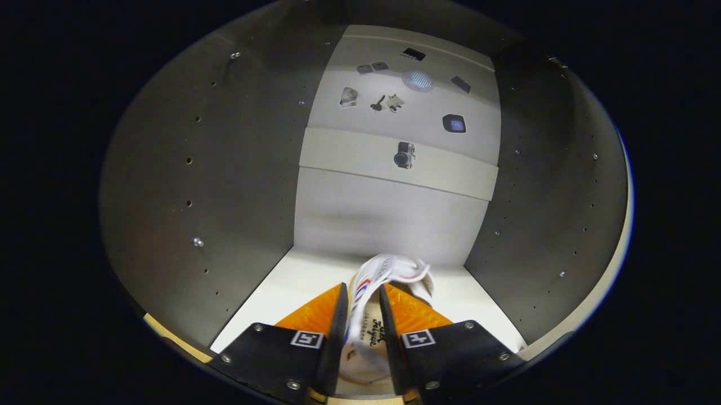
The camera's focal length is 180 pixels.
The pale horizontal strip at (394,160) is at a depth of 28 cm.
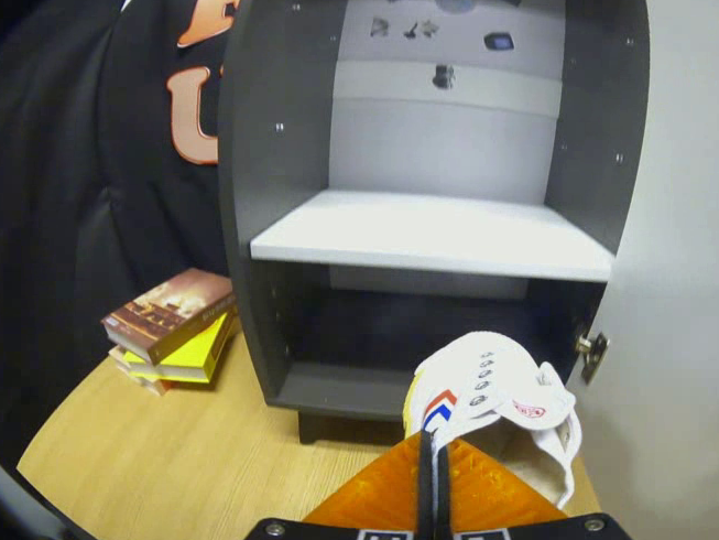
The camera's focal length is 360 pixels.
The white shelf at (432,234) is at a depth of 35 cm.
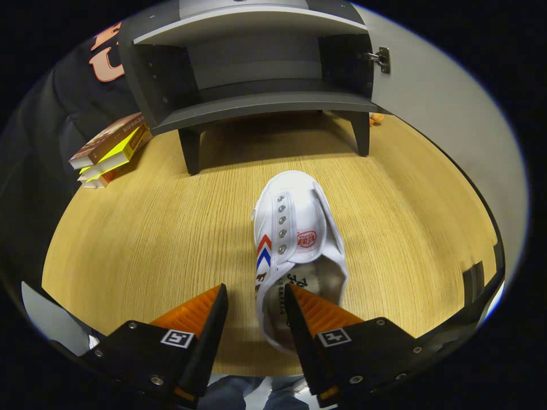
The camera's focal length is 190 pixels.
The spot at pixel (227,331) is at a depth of 14 cm.
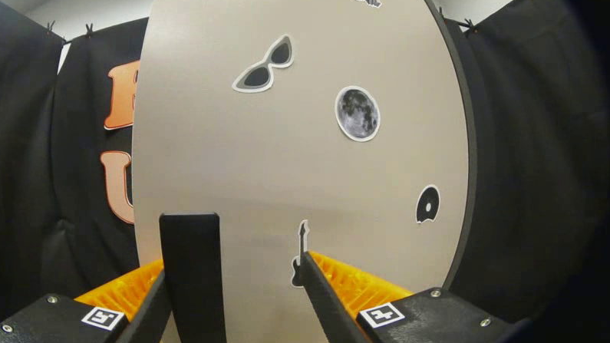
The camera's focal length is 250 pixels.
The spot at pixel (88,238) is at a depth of 68 cm.
